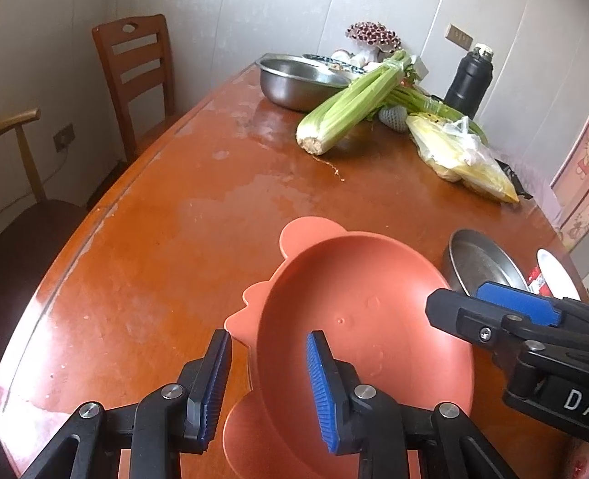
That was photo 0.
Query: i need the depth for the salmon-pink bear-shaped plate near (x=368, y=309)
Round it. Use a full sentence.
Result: The salmon-pink bear-shaped plate near (x=368, y=309) sits 0.17 m from the camera.
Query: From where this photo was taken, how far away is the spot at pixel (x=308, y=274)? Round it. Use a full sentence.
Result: Measured from the camera, the spot at pixel (x=308, y=274) is 0.16 m away.
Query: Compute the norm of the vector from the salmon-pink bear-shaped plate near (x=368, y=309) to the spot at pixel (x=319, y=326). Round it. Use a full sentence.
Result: The distance separating the salmon-pink bear-shaped plate near (x=368, y=309) and the spot at pixel (x=319, y=326) is roughly 0.04 m.
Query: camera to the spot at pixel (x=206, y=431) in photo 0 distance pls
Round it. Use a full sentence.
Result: Along the camera's viewing axis, the spot at pixel (x=206, y=431) in photo 0 is 0.06 m out.
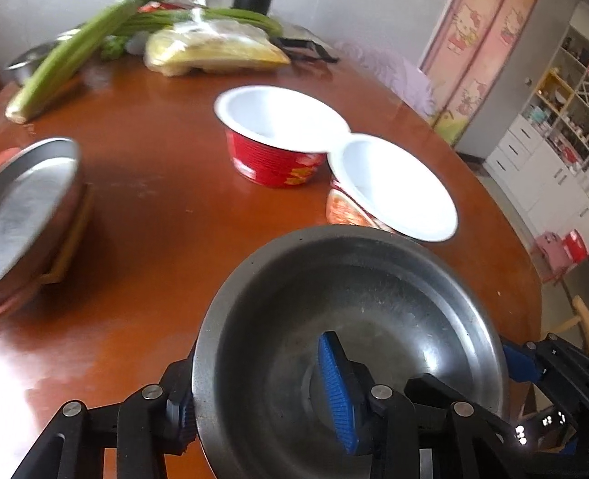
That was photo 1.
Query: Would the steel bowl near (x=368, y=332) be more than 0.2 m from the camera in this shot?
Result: nope
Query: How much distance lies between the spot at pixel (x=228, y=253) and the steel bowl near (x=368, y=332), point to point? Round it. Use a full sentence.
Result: The segment joining the spot at pixel (x=228, y=253) and the steel bowl near (x=368, y=332) has a length of 0.10 m.
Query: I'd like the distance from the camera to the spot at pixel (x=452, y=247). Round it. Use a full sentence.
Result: Along the camera's viewing axis, the spot at pixel (x=452, y=247) is 0.26 m out.
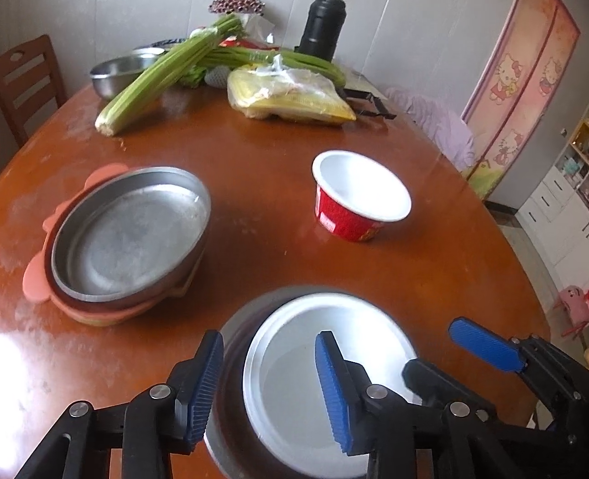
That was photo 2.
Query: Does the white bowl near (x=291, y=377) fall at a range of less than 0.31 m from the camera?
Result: yep
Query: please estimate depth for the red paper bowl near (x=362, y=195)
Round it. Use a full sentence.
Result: The red paper bowl near (x=362, y=195) has a depth from the camera of 0.33 m.
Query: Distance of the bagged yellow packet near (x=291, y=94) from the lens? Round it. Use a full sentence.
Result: Along the camera's viewing axis, the bagged yellow packet near (x=291, y=94) is 0.42 m out.
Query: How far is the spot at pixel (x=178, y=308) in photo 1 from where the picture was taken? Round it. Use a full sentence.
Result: Judging by eye, the spot at pixel (x=178, y=308) in photo 1 is 0.15 m from the camera.
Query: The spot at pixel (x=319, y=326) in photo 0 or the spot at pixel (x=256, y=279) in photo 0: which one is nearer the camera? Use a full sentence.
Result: Between the spot at pixel (x=319, y=326) in photo 0 and the spot at pixel (x=256, y=279) in photo 0, the one more in the foreground is the spot at pixel (x=319, y=326) in photo 0.
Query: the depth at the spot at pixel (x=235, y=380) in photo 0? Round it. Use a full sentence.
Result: The camera sees the spot at pixel (x=235, y=380) in photo 0 at a depth of 0.14 m.
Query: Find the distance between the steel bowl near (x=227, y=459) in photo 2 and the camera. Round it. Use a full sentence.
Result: Measured from the camera, the steel bowl near (x=227, y=459) in photo 2 is 0.10 m away.
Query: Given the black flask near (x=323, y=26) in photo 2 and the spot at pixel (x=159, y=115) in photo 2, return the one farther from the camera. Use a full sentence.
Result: Between the black flask near (x=323, y=26) in photo 2 and the spot at pixel (x=159, y=115) in photo 2, the one lying at greater depth is the black flask near (x=323, y=26) in photo 2.
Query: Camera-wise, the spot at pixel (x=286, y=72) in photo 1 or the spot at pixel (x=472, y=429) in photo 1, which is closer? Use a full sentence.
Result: Of the two, the spot at pixel (x=286, y=72) in photo 1 and the spot at pixel (x=472, y=429) in photo 1, the one nearest the camera is the spot at pixel (x=472, y=429) in photo 1.
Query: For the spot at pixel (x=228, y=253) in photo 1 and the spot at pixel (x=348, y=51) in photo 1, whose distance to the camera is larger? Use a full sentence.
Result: Comparing the spot at pixel (x=228, y=253) in photo 1 with the spot at pixel (x=348, y=51) in photo 1, the object at greater depth is the spot at pixel (x=348, y=51) in photo 1.
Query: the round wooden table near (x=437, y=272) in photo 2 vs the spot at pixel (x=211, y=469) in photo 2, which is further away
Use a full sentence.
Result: Depth comparison of the round wooden table near (x=437, y=272) in photo 2 and the spot at pixel (x=211, y=469) in photo 2: the farther is the round wooden table near (x=437, y=272) in photo 2.
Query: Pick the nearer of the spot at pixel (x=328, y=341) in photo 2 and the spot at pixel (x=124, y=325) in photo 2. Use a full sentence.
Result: In the depth comparison of the spot at pixel (x=328, y=341) in photo 2 and the spot at pixel (x=124, y=325) in photo 2, the closer one is the spot at pixel (x=328, y=341) in photo 2.
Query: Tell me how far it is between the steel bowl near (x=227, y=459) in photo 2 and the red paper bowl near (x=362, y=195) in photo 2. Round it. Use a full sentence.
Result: The 3D distance between the steel bowl near (x=227, y=459) in photo 2 and the red paper bowl near (x=362, y=195) in photo 2 comes to 0.30 m.
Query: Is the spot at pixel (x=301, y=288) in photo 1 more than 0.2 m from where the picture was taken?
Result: nope
